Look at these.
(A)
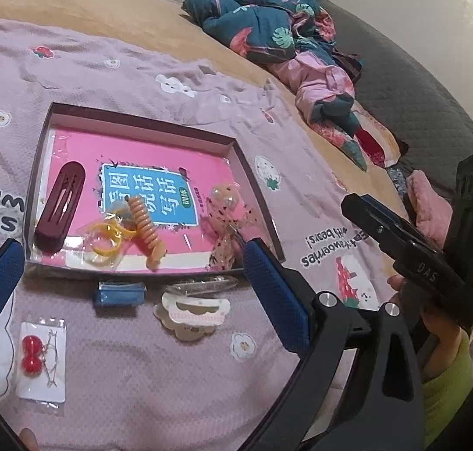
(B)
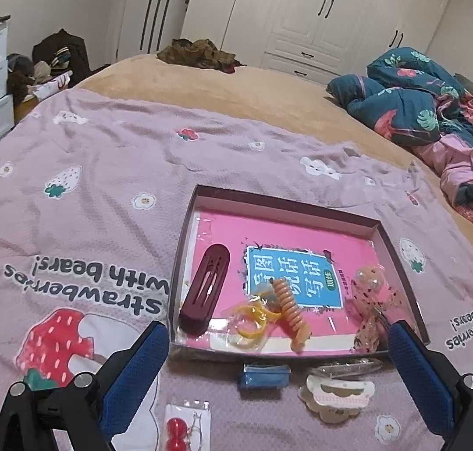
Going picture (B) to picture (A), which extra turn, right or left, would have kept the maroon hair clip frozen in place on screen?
Left.

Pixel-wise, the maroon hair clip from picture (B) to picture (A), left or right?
Left.

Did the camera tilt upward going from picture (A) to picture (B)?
Yes.

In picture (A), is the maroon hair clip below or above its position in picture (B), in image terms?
Above.

